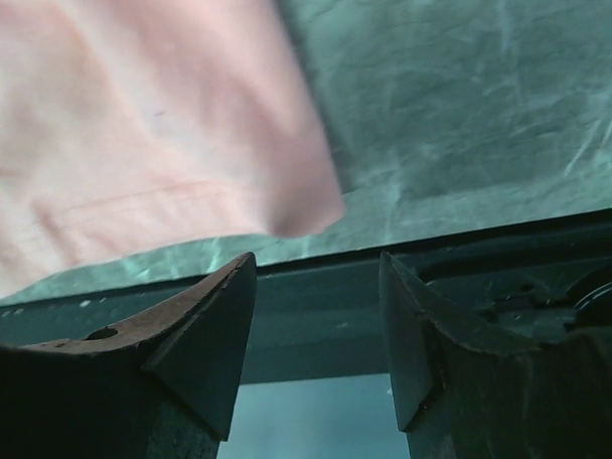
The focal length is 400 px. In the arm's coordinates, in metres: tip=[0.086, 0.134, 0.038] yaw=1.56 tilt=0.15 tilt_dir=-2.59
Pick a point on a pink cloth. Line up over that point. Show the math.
Pink cloth: pixel (159, 122)
Where the gripper would land: (324, 206)
Offset right in the picture ≈ -0.060 m
Offset up in the picture ≈ 0.041 m
Picture right, in the arm's axes = (cos(yaw), sin(yaw)) = (cos(1.56), sin(1.56)) = (0.011, 1.000)
Picture up, in the arm's axes = (-sin(yaw), cos(yaw)) = (-1.000, 0.011)
Move = offset right × picture right + offset up × picture up = -0.060 × (0.011, 1.000) + 0.041 × (-1.000, 0.011) = (-0.042, -0.060) m
Goal = tip + move = (0.086, 0.134) + (-0.042, -0.060) = (0.044, 0.074) m
Length of the move = √((-0.042)² + (-0.060)²) = 0.073 m
Already lined up (within 0.02 m)? 0.073 ≥ 0.02, so no
